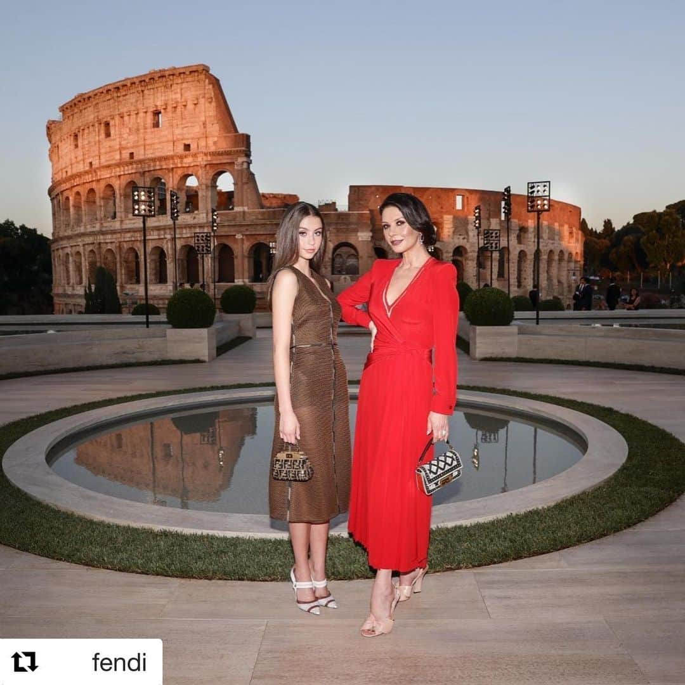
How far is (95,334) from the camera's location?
56.9ft

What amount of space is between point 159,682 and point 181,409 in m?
6.77

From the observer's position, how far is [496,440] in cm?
716

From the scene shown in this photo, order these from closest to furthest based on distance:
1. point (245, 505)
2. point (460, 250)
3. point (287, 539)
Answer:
1. point (287, 539)
2. point (245, 505)
3. point (460, 250)

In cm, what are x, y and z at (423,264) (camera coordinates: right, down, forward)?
(38, -37, 311)

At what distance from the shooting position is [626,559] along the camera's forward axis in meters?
3.86

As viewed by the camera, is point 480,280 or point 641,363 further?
point 480,280

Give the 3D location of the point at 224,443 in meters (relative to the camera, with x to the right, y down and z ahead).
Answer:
(-1.28, 1.09, 7.12)

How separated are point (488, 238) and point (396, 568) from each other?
32.0 m

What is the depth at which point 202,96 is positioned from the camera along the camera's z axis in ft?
151

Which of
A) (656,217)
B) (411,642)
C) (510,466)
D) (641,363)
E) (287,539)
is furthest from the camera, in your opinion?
(656,217)

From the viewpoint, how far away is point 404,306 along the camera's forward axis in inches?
121

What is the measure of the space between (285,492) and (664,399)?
7.72 metres

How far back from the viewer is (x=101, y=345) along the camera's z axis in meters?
13.8

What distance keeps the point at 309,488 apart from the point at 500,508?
6.25 ft

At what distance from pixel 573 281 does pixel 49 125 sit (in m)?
49.5

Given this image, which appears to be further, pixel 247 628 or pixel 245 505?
pixel 245 505

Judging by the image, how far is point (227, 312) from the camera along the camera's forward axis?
21.1 meters

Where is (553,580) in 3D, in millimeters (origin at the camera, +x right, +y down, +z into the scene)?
(1151, 1296, 3586)

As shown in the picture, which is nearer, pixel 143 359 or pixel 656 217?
pixel 143 359

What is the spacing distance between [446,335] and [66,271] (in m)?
58.4

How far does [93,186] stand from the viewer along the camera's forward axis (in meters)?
51.3

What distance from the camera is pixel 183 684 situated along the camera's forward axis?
8.73 feet
